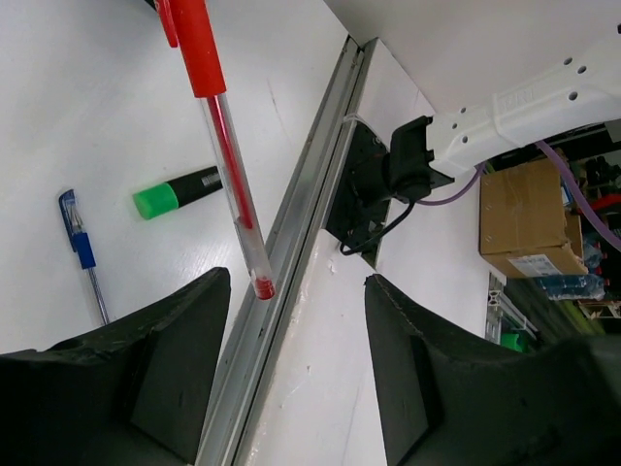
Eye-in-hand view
Are the gripper fingertips closer than 0.58 m to the green highlighter?
Answer:
yes
How much approach distance remains between the fingertips and the red pen, in meters?
Answer:
That'd be 0.029 m.
can u tell if the red pen is left or right of gripper
Answer:
The red pen? left.
